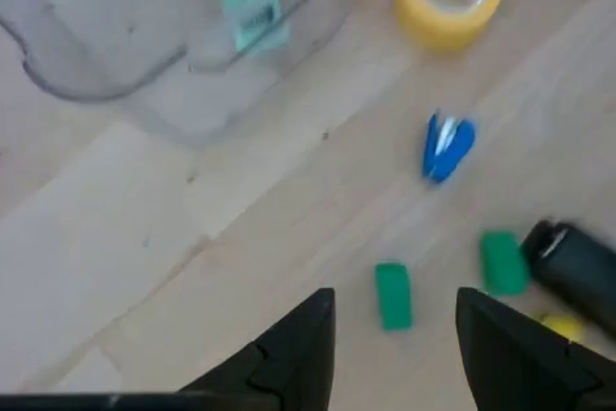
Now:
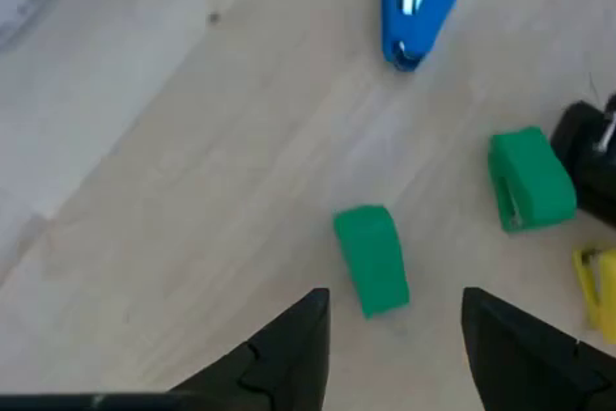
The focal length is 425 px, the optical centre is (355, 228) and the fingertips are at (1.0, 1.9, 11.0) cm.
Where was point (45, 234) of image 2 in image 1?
[207, 248]
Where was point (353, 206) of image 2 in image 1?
[387, 261]
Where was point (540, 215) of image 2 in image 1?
[502, 287]
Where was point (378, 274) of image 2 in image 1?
[395, 306]
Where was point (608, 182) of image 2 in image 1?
[548, 275]
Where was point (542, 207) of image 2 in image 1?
[503, 282]
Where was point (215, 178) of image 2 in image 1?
[307, 231]
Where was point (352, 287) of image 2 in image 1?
[378, 312]
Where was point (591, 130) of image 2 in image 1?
[544, 242]
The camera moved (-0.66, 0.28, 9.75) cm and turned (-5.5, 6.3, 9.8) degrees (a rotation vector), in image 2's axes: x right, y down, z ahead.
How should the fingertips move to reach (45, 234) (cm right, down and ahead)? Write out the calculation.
In image 1: (207, 248)
Lens distortion: small
Corrected for the turn = (207, 248) rotated by (5.5, -6.3, -9.8) degrees = (155, 237)
Disparity in x = 155 − 45 = 110 px
Pixels from centre = 155 − 355 = -200 px
Depth = (focal length × move right − pixels from centre × move ahead) / disparity = (425 × (-0.66) − (-200) × 9.75) / 110 = (-280.5 − (-1950)) / 110 = 1669.5 / 110 = 15.2 cm
Right of the camera = (x − centre x) × depth / focal length = (45 − 355) × 15.2 / 425 = -11.1 cm
Down from the camera = (y − centre y) × depth / focal length = (234 − 228) × 15.2 / 425 = 0.2 cm
Offset = (right, down, depth) − fingertips = (-11.1, 0.2, 15.2) − (1.0, 1.9, 11.0) = (-12.1, -1.7, 4.2) cm
If I closed now, would that point be between the fingertips? no
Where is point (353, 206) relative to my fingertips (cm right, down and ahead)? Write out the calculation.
In image 1: (387, 261)
Lens distortion: small, but the shift is too small to rely on once the turn is undone
Depth ≈ 16.0 cm
Right of the camera = (x − centre x) × depth / focal length = (353 − 355) × 16.0 / 425 = -0.1 cm
Down from the camera = (y − centre y) × depth / focal length = (206 − 228) × 16.0 / 425 = -0.8 cm
Offset = (right, down, depth) − fingertips = (-0.1, -0.8, 16.0) − (1.0, 1.9, 11.0) = (-1.1, -2.7, 5.0) cm
If I closed now, would that point be between the fingertips? no
